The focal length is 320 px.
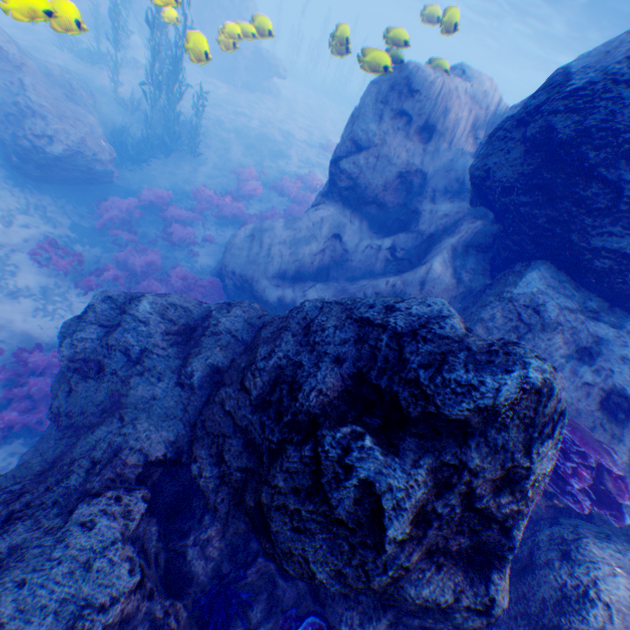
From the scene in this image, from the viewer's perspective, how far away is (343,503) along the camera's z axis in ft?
7.20

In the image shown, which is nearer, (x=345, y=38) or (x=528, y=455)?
(x=528, y=455)

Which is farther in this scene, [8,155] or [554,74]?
[8,155]

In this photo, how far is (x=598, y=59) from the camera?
463 centimetres

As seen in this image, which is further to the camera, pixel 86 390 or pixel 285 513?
pixel 86 390

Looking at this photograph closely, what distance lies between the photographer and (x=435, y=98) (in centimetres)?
812

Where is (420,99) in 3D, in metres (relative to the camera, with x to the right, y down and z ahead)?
(2.66, -5.45, 8.15)

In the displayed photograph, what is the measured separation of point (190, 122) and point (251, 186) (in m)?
4.62

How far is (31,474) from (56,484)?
78cm

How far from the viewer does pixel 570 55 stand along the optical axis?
30.4m

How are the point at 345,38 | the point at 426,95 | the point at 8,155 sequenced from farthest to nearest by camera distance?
the point at 8,155
the point at 426,95
the point at 345,38

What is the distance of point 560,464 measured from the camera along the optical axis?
4.12 meters

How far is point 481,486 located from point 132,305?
16.7ft

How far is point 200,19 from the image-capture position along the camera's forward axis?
81.6ft

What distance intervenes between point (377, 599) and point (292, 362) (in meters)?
2.06

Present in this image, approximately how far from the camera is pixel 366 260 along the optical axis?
9186 mm

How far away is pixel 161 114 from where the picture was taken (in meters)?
16.4

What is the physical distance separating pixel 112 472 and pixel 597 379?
6729 millimetres

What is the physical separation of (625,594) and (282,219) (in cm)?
1012

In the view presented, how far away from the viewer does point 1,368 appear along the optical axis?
737 centimetres

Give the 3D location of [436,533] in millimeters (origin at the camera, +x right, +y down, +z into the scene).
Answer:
(861, 1551, 2275)

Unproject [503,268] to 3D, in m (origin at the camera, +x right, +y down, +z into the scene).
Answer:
(4.01, -0.98, 6.85)

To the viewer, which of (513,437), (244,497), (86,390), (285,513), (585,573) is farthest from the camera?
(86,390)
